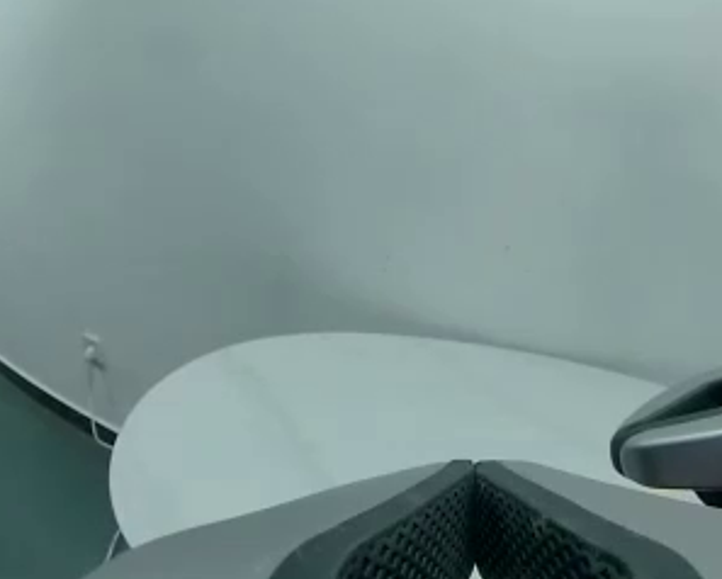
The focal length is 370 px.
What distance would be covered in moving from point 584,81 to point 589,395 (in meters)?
0.616

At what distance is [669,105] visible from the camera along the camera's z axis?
51.0cm

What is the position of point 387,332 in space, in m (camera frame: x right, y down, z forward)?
(0.058, 0.095, 0.820)

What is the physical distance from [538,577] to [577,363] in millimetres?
762

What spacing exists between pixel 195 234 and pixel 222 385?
0.522 metres

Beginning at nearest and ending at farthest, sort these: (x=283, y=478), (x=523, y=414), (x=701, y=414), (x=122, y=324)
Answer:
(x=701, y=414)
(x=283, y=478)
(x=523, y=414)
(x=122, y=324)

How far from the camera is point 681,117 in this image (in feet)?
1.661

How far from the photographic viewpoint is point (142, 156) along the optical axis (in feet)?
3.068

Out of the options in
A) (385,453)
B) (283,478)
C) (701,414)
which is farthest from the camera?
(385,453)

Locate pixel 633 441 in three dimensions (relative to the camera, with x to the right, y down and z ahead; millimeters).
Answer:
(118, 71, 127)

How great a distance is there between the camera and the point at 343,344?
697mm

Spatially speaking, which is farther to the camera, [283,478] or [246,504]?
[283,478]

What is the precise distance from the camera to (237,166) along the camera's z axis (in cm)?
84.4

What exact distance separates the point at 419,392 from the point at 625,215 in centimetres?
53.6

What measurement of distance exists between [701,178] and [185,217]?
1.192 m

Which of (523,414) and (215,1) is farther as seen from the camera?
(215,1)

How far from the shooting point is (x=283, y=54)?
0.749 m

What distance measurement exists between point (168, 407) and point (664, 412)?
1.737 feet

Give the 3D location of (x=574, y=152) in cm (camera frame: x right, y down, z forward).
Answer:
(40.3, -27.4, 60.2)

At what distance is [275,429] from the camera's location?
457mm

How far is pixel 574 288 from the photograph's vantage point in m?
0.665

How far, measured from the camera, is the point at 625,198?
587mm

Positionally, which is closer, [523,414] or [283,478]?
[283,478]
